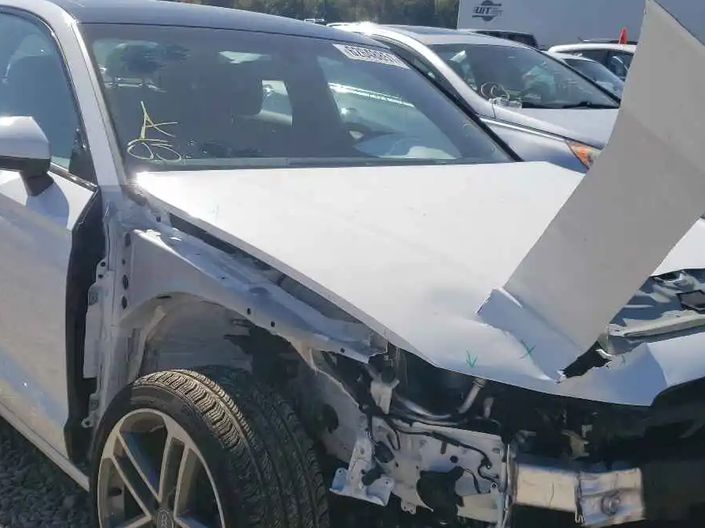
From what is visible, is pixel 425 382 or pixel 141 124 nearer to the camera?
pixel 425 382

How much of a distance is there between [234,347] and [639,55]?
58.2 inches

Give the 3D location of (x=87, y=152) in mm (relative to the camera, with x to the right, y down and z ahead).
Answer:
(-775, -326, 2823)

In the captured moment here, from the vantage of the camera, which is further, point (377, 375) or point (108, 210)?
point (108, 210)

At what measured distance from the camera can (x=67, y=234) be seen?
2.67 m

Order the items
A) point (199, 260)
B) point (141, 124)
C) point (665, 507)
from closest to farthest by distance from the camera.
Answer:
point (665, 507) < point (199, 260) < point (141, 124)

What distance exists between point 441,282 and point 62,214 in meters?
1.18

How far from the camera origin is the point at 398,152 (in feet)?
10.9

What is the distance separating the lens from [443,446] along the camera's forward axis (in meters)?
2.04

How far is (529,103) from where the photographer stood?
7.13m

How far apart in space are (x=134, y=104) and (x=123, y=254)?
596mm

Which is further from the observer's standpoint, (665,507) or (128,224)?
(128,224)

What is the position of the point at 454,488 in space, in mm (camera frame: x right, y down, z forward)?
(218, 481, 2030)

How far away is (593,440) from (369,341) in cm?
53

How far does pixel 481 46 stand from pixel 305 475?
20.2ft

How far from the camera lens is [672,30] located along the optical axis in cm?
168

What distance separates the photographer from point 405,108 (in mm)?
3623

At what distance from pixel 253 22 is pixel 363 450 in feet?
6.87

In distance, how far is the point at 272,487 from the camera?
2108mm

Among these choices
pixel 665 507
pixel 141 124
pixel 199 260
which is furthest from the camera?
pixel 141 124

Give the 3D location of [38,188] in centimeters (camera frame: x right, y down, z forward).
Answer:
(-93, -22, 286)

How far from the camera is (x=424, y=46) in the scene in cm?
752

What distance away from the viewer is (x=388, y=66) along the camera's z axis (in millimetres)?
3841
